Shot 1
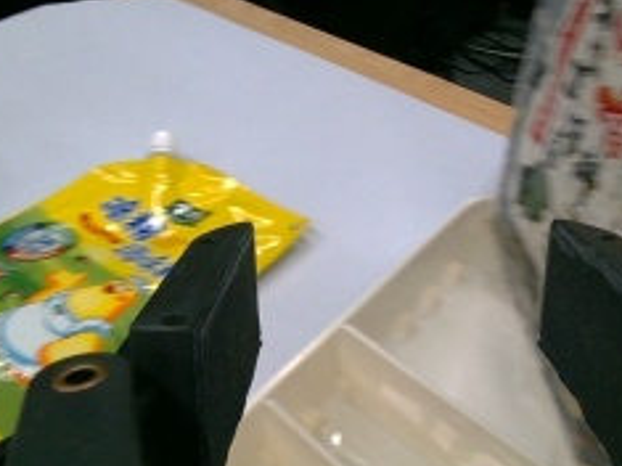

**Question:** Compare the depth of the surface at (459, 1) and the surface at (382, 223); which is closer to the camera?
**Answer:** The surface at (382, 223) is nearer.

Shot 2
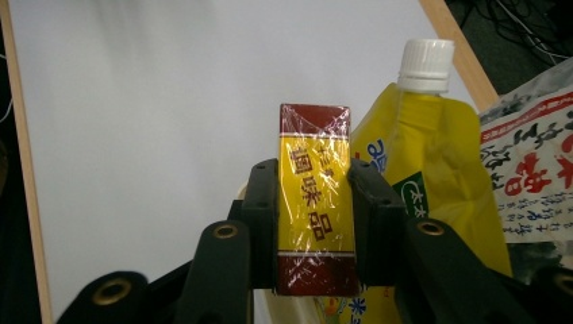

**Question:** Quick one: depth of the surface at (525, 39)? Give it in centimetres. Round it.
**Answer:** It's about 151cm away.

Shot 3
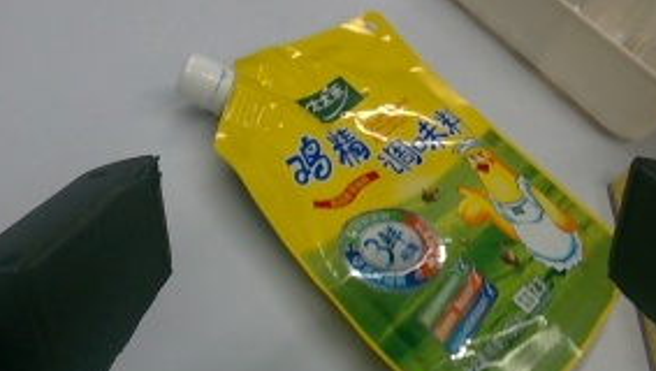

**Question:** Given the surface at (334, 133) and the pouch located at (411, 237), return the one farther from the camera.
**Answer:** The surface at (334, 133) is further away.

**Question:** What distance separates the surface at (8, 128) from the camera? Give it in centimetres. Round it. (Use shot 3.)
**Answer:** Looks like 20cm.

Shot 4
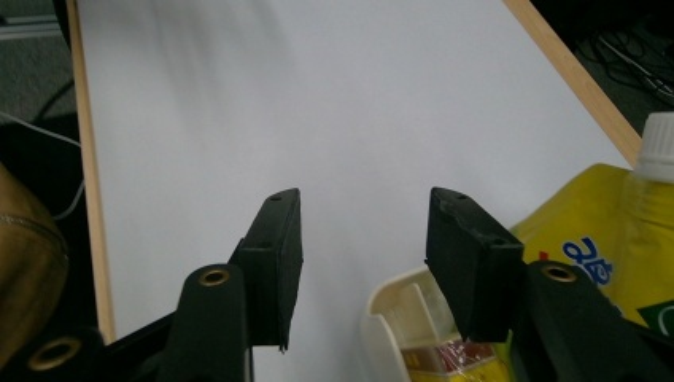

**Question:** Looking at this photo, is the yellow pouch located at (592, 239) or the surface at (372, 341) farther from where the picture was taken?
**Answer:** The more distant is the surface at (372, 341).

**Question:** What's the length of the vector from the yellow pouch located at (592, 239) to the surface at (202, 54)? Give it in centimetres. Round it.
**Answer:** Straight line: 35cm.

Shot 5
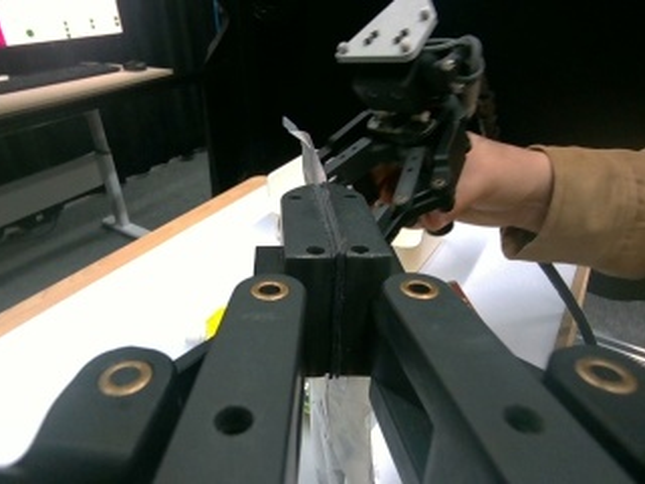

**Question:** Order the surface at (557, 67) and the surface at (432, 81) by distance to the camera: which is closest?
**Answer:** The surface at (432, 81) is nearer.

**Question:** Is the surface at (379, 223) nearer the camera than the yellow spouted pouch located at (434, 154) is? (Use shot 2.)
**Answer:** yep

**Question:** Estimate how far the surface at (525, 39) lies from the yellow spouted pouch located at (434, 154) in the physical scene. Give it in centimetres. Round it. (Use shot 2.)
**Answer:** Close to 194cm.

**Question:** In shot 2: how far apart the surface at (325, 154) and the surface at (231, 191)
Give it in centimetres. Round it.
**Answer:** Just about 20cm.

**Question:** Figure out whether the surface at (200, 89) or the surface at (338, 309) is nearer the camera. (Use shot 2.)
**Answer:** The surface at (338, 309) is the nearer one.

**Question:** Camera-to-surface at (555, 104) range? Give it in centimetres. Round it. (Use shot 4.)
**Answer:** It's roughly 39cm from the lens.

